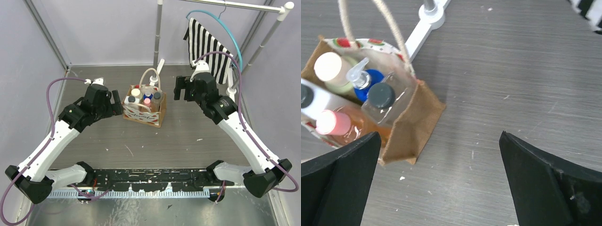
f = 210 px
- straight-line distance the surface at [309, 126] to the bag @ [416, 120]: 167 mm
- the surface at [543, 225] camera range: 88 mm
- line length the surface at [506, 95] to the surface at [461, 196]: 222 mm
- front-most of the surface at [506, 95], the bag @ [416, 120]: The bag @ [416, 120]
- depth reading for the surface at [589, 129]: 408 mm
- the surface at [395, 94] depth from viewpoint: 284 mm
